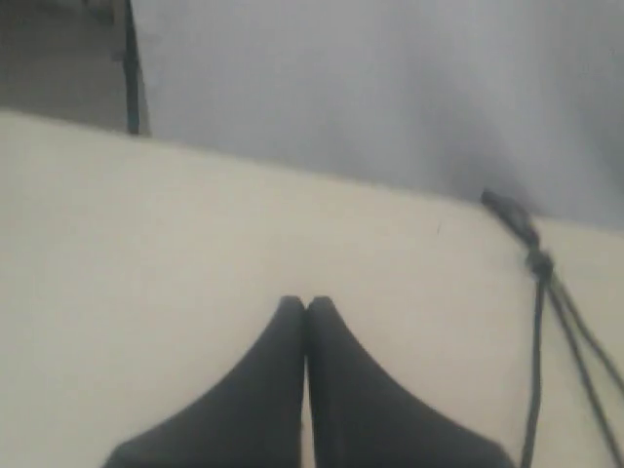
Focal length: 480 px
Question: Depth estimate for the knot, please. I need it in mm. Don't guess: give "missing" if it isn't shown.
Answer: around 560 mm

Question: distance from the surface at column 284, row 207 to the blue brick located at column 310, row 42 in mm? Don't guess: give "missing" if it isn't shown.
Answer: missing

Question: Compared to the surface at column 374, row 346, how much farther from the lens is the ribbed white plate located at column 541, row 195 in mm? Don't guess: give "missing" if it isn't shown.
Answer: missing

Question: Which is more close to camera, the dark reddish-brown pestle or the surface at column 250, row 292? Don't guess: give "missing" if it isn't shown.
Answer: missing

